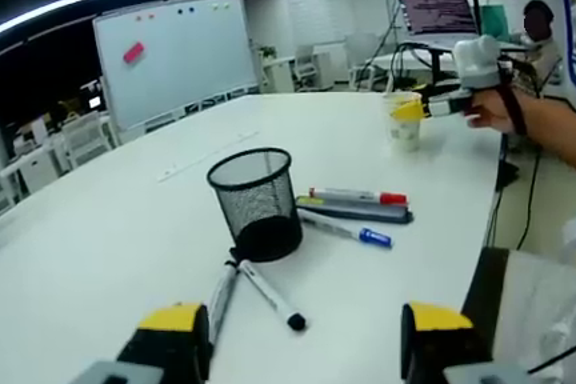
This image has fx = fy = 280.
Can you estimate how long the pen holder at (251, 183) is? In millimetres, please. I'd put the pen holder at (251, 183) at 125 mm.
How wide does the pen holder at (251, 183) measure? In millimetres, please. About 72 mm.
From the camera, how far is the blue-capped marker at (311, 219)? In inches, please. 13.1 in, roughly.
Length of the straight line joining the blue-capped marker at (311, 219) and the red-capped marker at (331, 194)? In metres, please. approx 0.054 m
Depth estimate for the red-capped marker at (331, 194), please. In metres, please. Somewhere near 0.369 m.
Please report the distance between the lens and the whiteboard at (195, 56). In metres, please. Depth: 1.340 m.
